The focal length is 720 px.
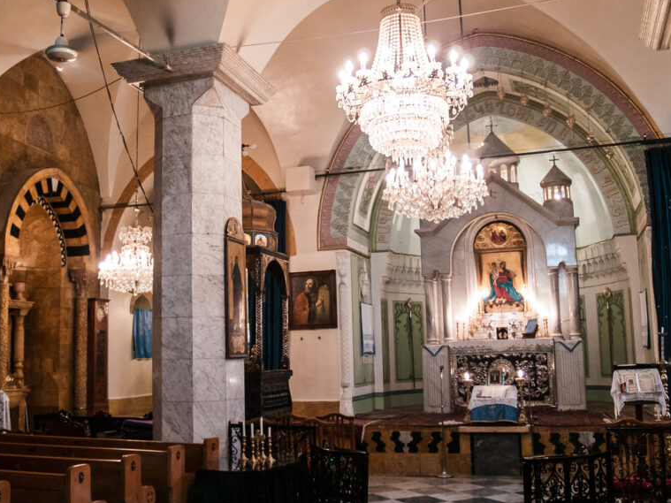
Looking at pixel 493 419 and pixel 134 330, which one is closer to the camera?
pixel 493 419

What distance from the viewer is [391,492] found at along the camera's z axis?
286 inches

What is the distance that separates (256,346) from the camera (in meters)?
8.50

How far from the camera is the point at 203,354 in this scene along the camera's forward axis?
576 cm

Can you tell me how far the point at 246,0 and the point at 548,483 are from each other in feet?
15.2

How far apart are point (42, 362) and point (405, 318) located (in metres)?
7.27

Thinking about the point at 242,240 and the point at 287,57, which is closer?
the point at 242,240

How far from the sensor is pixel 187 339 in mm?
5741

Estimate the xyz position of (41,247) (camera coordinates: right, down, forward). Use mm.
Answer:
(-4600, -55, 11070)

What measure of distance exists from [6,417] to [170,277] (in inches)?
157

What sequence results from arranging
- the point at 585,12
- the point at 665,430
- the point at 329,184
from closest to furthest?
1. the point at 665,430
2. the point at 585,12
3. the point at 329,184

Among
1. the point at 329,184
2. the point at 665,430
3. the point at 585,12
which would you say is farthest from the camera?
the point at 329,184

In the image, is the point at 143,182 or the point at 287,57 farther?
the point at 143,182

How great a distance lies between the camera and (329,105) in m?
10.6

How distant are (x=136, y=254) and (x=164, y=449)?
5.11 m

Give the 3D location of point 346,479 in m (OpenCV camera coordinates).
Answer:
(0.08, 1.68, 5.32)

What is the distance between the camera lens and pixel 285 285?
9.60 metres

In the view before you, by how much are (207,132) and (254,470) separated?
9.18 feet

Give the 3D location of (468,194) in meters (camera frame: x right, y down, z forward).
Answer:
(1.72, -0.74, 9.39)

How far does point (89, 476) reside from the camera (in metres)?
3.92

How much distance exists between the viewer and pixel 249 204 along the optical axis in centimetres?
962

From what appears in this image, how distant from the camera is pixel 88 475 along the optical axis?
3897mm

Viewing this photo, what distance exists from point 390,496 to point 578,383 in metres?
5.83
